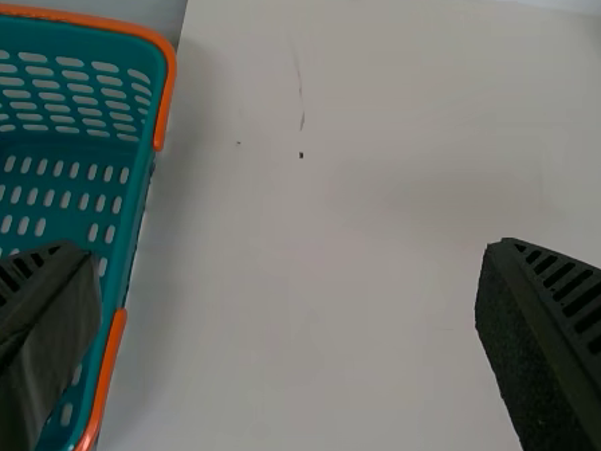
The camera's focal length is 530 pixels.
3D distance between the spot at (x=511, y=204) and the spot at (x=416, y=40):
7.9 in.
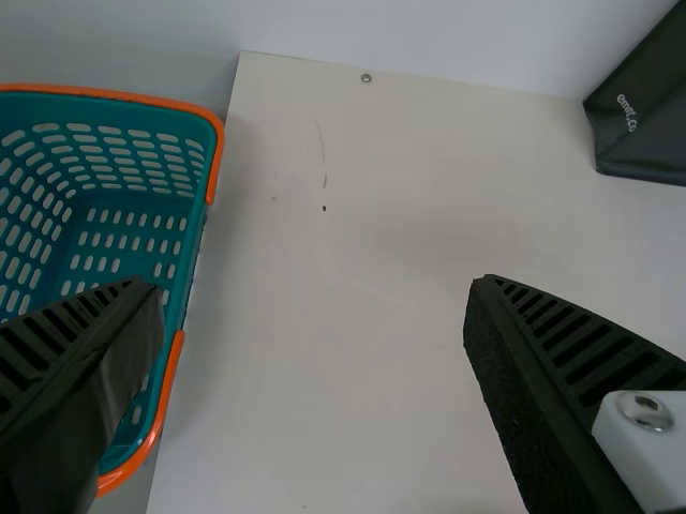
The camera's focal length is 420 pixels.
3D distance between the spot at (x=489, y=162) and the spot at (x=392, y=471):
15.1 in.
